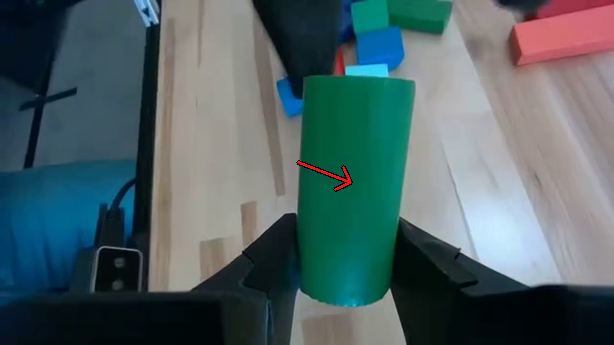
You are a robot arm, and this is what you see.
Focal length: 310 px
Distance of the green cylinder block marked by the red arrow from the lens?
8.1 centimetres
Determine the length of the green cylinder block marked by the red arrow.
6.3 centimetres
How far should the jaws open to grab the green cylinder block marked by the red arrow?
2.9 centimetres
